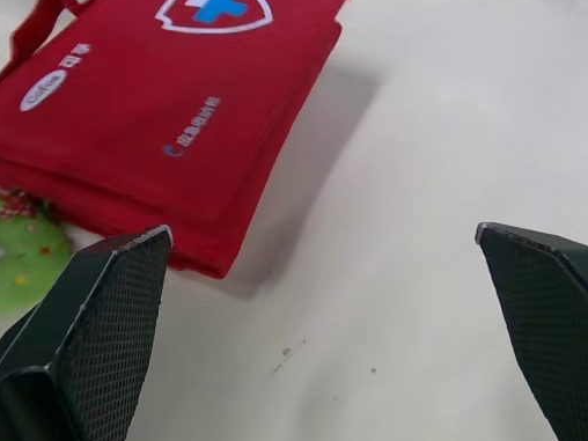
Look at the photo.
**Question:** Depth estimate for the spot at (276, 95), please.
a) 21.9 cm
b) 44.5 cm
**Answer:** a

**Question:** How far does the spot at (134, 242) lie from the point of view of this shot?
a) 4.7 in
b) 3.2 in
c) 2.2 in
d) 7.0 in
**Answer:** b

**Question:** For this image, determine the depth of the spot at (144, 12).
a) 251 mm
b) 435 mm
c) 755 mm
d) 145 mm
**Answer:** a

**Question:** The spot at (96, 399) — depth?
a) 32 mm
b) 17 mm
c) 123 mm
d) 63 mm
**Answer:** d

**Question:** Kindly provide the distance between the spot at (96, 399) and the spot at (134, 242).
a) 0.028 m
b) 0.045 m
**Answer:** a

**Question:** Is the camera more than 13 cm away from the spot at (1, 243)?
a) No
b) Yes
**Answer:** b

